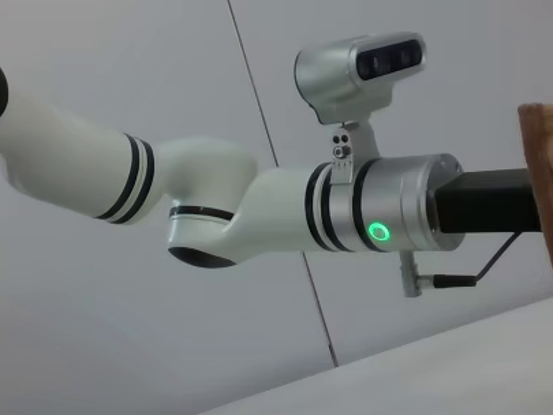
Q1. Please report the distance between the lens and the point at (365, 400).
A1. 73 cm

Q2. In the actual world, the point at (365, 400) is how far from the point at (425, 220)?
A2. 30 cm

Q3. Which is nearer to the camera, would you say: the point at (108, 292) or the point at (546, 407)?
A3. the point at (546, 407)

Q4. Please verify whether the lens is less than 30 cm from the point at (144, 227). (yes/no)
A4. no

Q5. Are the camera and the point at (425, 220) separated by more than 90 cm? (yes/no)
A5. no

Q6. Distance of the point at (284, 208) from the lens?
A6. 55 cm

